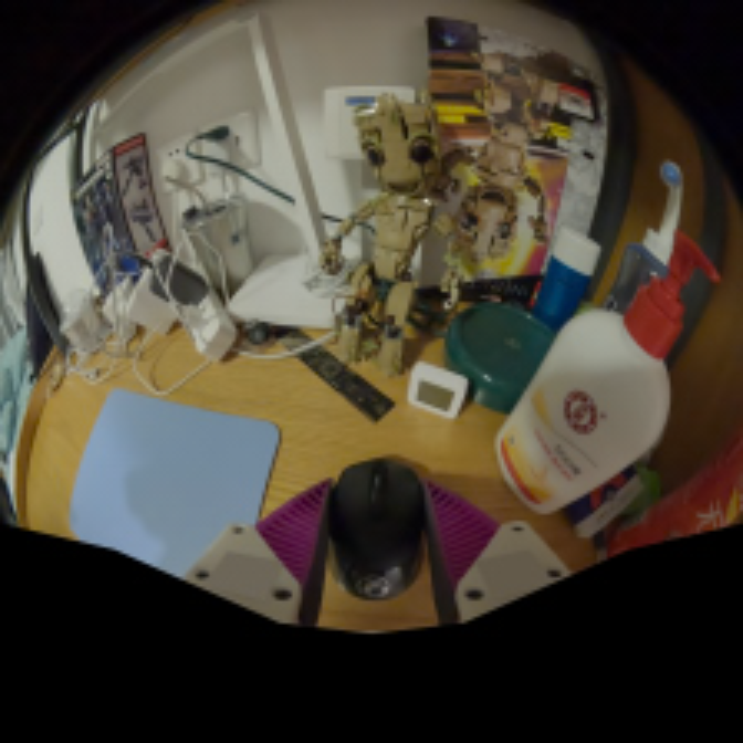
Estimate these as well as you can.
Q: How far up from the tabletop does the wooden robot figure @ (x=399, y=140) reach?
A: 0.205 m
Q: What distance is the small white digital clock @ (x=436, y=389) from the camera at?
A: 0.220 m
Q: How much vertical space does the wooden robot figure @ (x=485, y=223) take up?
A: 0.200 m
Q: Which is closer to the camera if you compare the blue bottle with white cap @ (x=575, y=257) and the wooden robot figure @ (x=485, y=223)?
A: the blue bottle with white cap
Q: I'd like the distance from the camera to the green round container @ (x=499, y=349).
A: 0.241 m
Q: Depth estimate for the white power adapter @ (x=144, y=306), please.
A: 0.271 m
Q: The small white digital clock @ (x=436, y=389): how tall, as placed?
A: 0.042 m
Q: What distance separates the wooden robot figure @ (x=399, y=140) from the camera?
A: 0.164 m
